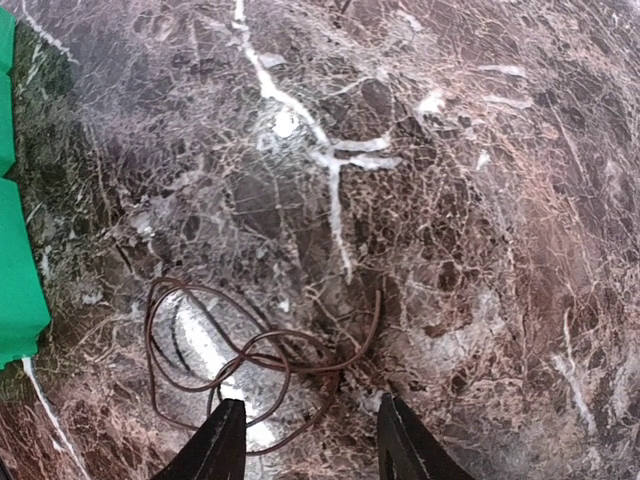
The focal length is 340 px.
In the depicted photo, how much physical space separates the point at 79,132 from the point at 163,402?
15.6 centimetres

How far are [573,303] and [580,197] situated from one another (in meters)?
0.04

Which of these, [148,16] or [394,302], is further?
[148,16]

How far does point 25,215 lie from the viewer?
16.7 centimetres

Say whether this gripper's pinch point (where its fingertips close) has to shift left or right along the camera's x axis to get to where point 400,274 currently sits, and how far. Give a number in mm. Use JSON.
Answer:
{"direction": "right", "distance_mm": 32}

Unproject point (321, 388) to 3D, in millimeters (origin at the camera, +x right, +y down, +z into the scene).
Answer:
(4, 56, 122)

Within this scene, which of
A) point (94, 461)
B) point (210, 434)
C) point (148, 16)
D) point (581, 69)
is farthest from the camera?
point (148, 16)

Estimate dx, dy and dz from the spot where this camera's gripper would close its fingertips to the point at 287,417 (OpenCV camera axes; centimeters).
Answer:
(-0.9, 1.8, 3.0)

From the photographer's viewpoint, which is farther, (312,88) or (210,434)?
(312,88)

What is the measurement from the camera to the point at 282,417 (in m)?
0.12

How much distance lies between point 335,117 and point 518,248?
0.09 metres

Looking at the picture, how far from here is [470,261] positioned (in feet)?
0.39

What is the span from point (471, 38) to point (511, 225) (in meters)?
0.09

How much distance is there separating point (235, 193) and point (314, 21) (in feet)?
0.30

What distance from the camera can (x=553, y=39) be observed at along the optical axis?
0.12 metres

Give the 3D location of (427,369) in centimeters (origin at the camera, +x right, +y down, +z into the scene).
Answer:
(4.3, 4.8, 11.6)

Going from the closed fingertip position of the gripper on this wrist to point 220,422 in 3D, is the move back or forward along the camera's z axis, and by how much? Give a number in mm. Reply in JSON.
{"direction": "back", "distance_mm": 17}

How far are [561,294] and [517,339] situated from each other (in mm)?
26

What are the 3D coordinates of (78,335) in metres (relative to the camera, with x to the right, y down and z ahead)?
(-0.122, 0.050, 0.148)

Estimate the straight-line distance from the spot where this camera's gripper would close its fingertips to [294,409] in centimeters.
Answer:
3.4

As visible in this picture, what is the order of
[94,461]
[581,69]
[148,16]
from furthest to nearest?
[148,16] > [94,461] > [581,69]

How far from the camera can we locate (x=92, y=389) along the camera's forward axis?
5.63 inches

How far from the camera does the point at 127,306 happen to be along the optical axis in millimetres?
143

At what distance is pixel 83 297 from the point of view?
0.489 feet

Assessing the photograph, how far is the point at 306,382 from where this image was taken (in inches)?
4.87

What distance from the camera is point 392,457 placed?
0.09m
